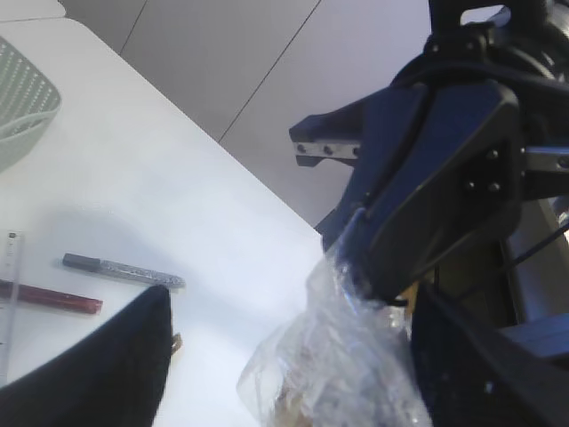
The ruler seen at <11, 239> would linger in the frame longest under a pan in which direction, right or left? left
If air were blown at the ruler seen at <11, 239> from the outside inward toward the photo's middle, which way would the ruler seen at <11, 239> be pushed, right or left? right
